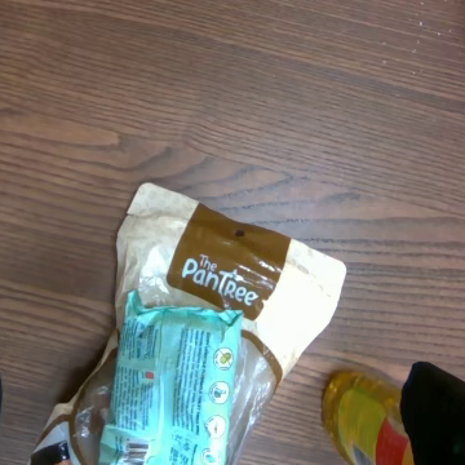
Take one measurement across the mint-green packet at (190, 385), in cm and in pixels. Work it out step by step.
Actual size ≈ 6.9 cm
Edge pixels: (116, 377), (233, 390)
Apparent size = √((233 − 116)² + (390 − 377)²) = 118 px
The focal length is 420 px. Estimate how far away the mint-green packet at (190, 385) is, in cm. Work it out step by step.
Distance from the camera = focal length × actual size / apparent size = 420 × 6.9 / 118 = 24.6 cm
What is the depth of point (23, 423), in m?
0.292
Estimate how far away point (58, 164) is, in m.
0.305
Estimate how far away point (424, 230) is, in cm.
32.0
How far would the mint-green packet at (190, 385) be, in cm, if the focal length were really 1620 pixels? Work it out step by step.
Distance from the camera = focal length × actual size / apparent size = 1620 × 6.9 / 118 = 94.7 cm
